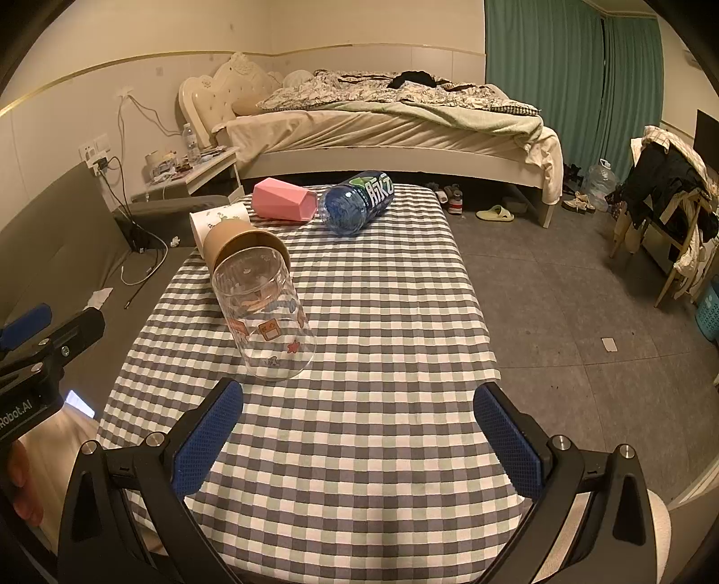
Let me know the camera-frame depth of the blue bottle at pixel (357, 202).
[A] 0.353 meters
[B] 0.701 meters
[A] 0.353 meters
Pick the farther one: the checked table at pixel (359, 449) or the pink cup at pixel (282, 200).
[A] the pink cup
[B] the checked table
[A] the pink cup
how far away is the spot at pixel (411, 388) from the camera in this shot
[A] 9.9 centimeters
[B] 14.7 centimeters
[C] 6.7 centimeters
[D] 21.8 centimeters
[D] 21.8 centimeters
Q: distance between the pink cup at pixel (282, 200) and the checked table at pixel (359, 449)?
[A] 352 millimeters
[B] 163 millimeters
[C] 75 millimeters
[A] 352 millimeters
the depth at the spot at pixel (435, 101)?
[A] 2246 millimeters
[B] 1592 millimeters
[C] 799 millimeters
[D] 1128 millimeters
[D] 1128 millimeters
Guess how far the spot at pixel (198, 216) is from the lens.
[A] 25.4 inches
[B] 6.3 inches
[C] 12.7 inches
[C] 12.7 inches
